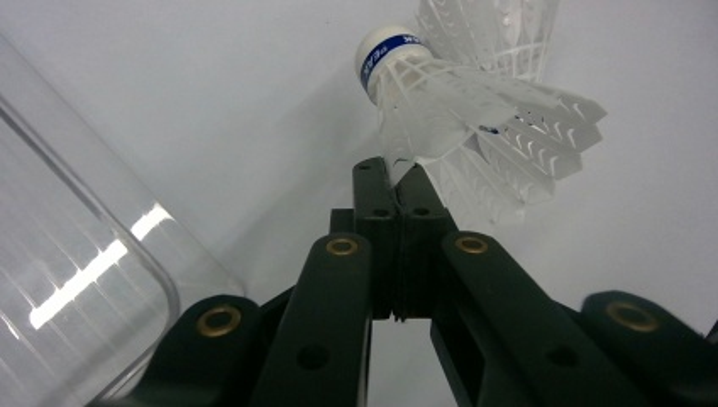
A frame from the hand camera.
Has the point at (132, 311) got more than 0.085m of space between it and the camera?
yes
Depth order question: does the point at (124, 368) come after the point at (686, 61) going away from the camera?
no
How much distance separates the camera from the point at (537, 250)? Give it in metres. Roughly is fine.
0.17
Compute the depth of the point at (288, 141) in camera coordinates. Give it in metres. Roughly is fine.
0.17
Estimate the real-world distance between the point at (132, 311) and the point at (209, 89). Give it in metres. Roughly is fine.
0.10
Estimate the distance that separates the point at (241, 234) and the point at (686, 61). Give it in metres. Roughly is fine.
0.25
